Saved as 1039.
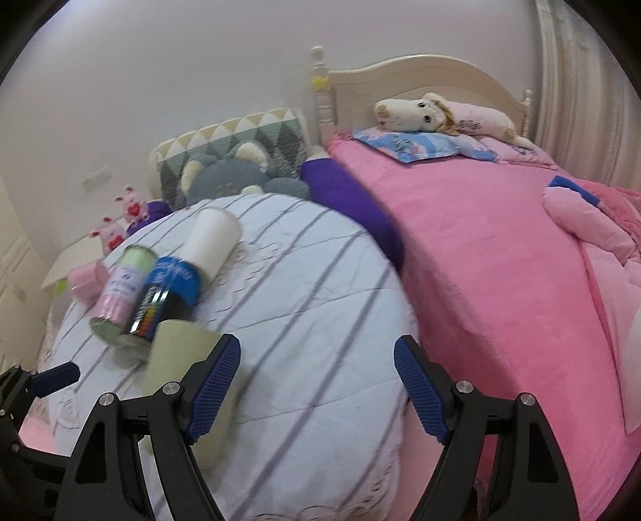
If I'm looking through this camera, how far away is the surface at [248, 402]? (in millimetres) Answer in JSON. {"value_mm": 184}
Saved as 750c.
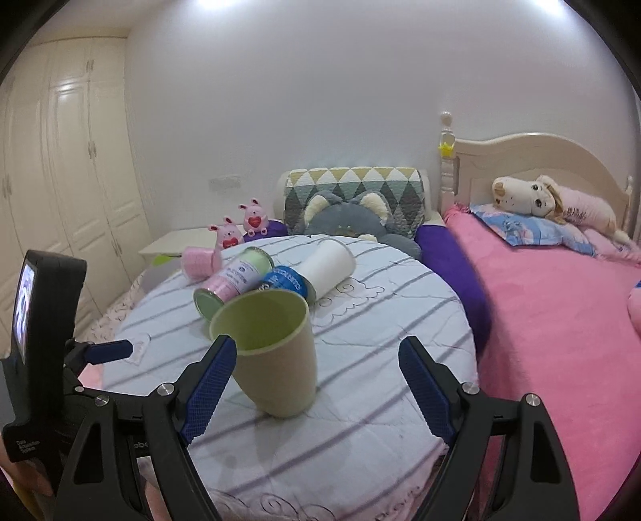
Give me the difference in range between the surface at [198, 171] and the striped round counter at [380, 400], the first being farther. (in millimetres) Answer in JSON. {"value_mm": 1189}
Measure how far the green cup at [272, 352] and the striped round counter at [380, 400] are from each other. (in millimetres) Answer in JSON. {"value_mm": 123}
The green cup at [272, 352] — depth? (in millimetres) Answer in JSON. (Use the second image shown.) {"value_mm": 150}
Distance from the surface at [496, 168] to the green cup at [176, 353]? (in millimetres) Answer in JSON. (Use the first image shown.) {"value_mm": 1270}
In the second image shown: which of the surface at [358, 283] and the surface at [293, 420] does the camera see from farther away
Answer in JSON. {"value": "surface at [358, 283]"}
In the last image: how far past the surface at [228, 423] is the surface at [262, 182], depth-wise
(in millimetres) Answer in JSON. {"value_mm": 1148}
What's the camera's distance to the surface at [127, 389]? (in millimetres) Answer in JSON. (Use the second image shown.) {"value_mm": 218}
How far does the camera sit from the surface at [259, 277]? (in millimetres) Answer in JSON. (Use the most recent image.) {"value_mm": 359}
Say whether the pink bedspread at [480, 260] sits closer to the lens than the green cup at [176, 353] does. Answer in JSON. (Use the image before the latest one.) {"value": false}
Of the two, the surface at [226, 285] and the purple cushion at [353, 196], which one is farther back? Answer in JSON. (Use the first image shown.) {"value": "purple cushion at [353, 196]"}
